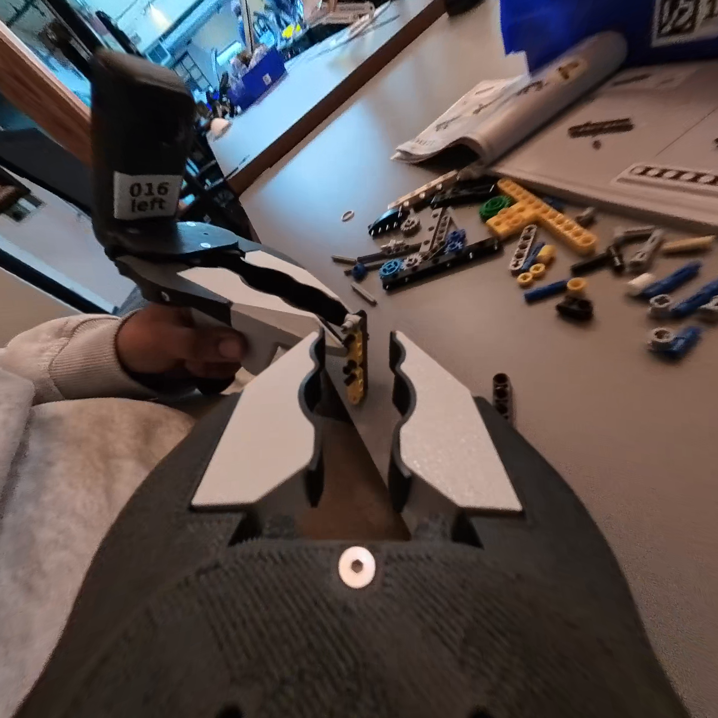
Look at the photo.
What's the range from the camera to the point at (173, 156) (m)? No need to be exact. 0.18
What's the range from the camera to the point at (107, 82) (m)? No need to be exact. 0.14
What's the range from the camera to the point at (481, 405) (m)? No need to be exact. 0.09
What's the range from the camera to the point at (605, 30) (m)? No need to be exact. 0.23
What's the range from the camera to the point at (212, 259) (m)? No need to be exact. 0.20
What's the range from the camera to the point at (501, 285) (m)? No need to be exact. 0.19
